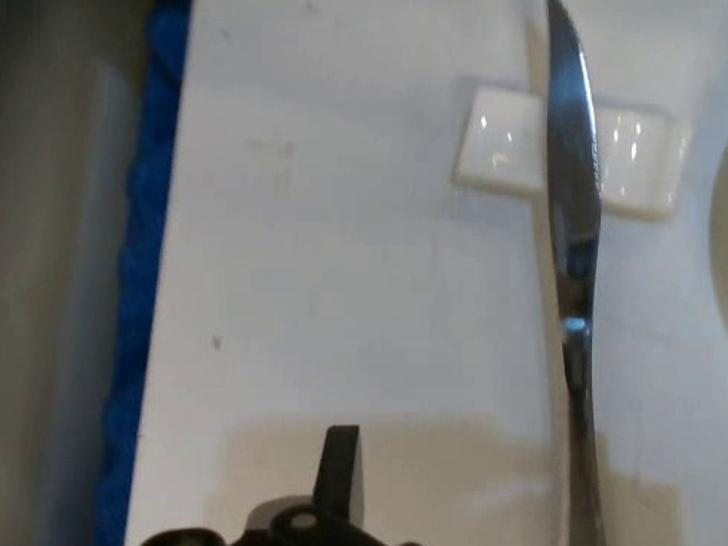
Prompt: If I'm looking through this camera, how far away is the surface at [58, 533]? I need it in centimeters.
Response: 68.5 cm

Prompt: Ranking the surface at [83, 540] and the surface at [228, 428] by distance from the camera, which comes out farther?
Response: the surface at [83, 540]

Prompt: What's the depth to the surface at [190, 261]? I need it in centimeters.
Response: 33.5 cm

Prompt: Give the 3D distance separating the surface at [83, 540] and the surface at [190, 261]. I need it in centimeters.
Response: 46.0 cm

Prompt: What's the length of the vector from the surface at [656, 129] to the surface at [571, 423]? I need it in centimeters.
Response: 10.1 cm

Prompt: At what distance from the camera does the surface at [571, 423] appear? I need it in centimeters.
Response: 30.1 cm

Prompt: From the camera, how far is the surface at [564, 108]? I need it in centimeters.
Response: 29.6 cm

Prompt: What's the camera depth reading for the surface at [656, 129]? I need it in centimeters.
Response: 28.8 cm

